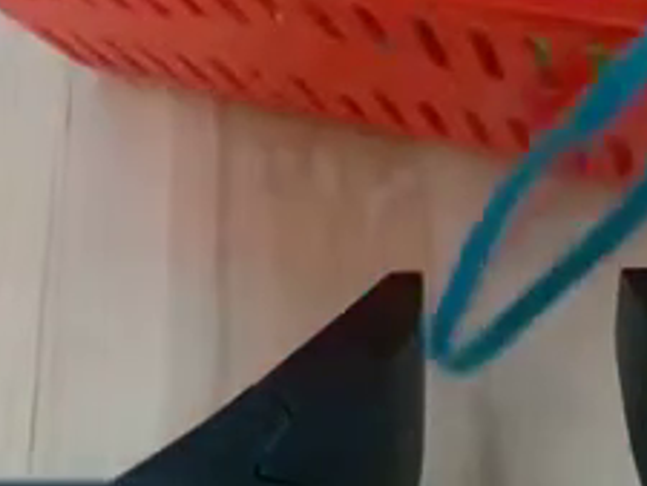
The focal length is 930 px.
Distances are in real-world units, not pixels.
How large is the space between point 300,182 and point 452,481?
54mm

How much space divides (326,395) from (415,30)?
4.8 cm

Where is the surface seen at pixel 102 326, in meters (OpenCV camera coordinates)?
(-0.034, 0.013, 0.153)

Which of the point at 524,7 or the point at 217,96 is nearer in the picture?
the point at 524,7

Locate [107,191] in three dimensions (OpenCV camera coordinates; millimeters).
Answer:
(-36, -9, 165)

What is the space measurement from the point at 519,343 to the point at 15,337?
81mm

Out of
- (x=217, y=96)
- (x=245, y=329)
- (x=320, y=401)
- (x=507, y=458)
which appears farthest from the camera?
(x=217, y=96)

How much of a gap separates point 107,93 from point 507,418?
0.10 meters

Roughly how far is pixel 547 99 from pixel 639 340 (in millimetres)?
35

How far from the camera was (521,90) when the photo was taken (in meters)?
0.11

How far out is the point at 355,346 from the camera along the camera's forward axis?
3.38 inches

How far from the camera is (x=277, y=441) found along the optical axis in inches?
2.71

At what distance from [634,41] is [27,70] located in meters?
0.13

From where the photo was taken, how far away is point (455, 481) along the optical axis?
0.12 meters

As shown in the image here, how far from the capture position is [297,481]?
6.3 centimetres

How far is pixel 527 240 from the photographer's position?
135mm

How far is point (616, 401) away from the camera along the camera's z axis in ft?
0.40

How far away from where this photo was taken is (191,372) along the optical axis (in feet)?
0.47

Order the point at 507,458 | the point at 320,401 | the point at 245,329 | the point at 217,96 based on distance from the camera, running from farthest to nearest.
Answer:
the point at 217,96, the point at 245,329, the point at 507,458, the point at 320,401

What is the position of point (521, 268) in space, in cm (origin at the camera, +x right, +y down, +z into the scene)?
(2.9, 0.4, 13.4)

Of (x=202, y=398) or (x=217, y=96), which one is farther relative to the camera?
(x=217, y=96)

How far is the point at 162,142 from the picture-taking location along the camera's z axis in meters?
0.17

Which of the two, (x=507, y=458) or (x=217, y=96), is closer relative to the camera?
(x=507, y=458)
